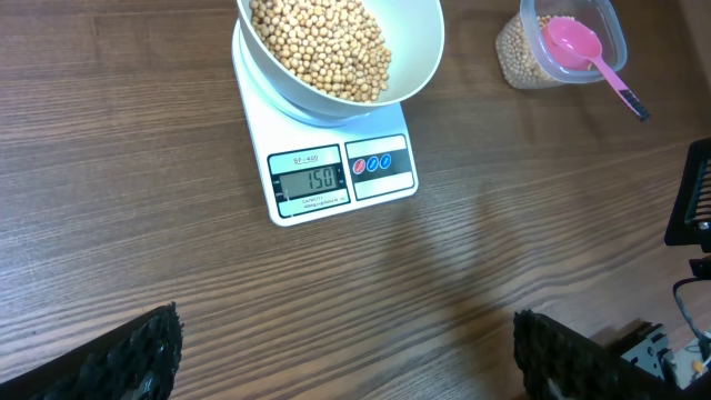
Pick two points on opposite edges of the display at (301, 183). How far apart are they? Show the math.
Physical size ≈ 4.9 cm
Edge pixels: (282, 187), (336, 176)
Apparent size = √((336 − 282)² + (187 − 176)²) = 55 px
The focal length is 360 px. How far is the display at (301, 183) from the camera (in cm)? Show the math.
Depth = focal length × physical size / apparent size = 360 × 4.9 / 55 = 32.1 cm
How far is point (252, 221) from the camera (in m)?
0.31
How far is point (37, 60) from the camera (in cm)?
26.7
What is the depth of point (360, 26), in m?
0.32
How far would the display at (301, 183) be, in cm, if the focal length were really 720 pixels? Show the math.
Depth = focal length × physical size / apparent size = 720 × 4.9 / 55 = 64.1 cm
